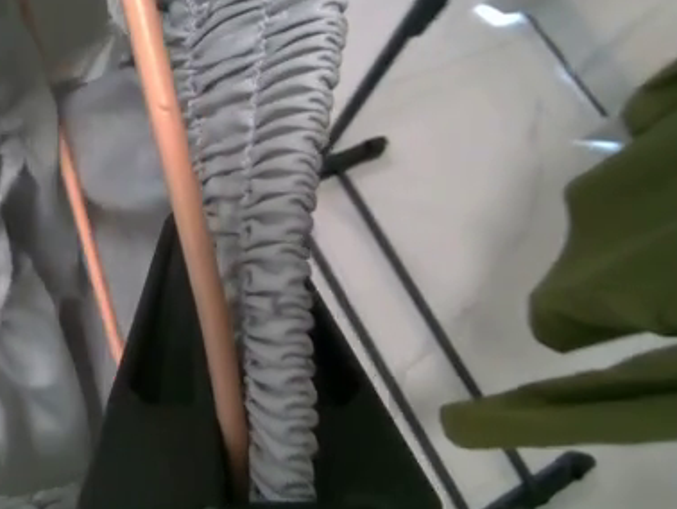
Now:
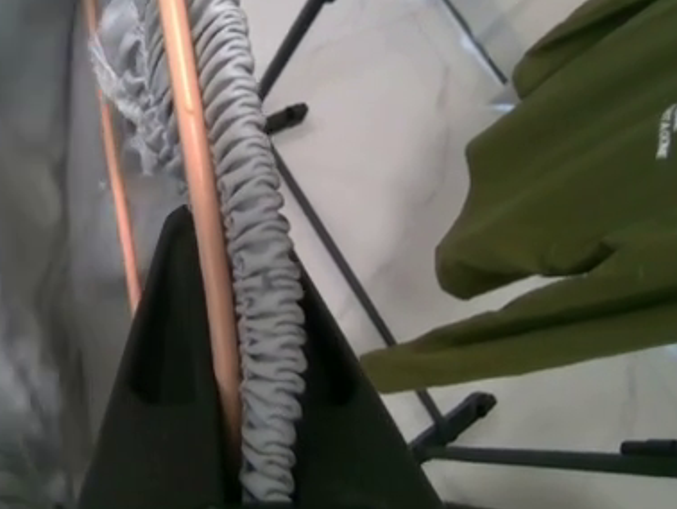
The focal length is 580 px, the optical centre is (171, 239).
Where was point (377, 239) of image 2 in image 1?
[459, 280]
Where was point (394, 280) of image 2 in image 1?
[478, 325]
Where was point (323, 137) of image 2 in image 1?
[402, 171]
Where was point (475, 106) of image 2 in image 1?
[571, 142]
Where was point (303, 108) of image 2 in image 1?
[382, 141]
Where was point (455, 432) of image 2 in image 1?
[546, 495]
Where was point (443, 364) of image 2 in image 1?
[537, 424]
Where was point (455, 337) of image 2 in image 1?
[553, 395]
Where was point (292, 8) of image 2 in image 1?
[373, 40]
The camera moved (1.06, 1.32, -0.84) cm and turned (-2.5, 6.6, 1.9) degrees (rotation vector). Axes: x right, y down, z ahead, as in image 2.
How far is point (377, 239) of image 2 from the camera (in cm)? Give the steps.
Same point in image 1: (459, 280)
Lens distortion: small
Without the rotation = (459, 280) rotated by (2.5, -6.6, -1.9) degrees = (380, 245)
Parallax in y = 245 - 239 = 6 px, too small to triangulate
Estimated depth ≈ 126.5 cm
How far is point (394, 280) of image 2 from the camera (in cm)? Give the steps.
Same point in image 1: (478, 325)
Lens distortion: small
Without the rotation = (478, 325) rotated by (2.5, -6.6, -1.9) degrees = (398, 287)
Parallax in y = 287 - 280 = 7 px, too small to triangulate
Estimated depth ≈ 124.3 cm
